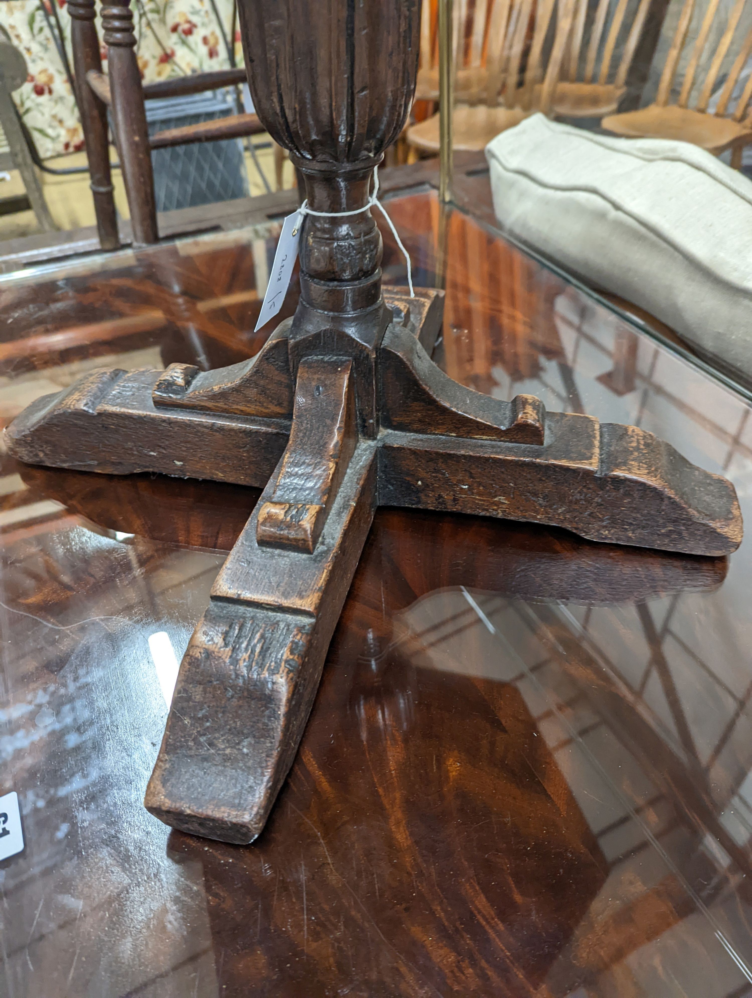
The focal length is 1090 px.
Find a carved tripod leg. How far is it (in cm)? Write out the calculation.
Pixel: (269, 622)
Opposite edges: (201, 833), (349, 362)
Apparent span = sqrt((349 - 201)**2 + (833 - 362)**2) = 494 px
True span ~ 21.2 cm
Depth = focal length * true span / apparent span = 1090 * 21.2 / 494 = 46.8 cm
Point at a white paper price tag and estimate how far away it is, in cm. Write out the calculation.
Pixel: (281, 268)
Opposite edges: (255, 331), (298, 212)
Apparent span = sqrt((298 - 255)**2 + (331 - 212)**2) = 127 px
True span ~ 6.5 cm
Depth = focal length * true span / apparent span = 1090 * 6.5 / 127 = 55.8 cm
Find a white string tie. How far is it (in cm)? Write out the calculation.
Pixel: (365, 209)
Opposite edges: (307, 198), (411, 264)
Apparent span = sqrt((411 - 307)**2 + (264 - 198)**2) = 123 px
True span ~ 6.0 cm
Depth = focal length * true span / apparent span = 1090 * 6.0 / 123 = 53.2 cm
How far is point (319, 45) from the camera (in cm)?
45.3
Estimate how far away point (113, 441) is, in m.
0.599
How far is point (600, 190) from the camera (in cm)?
78.6
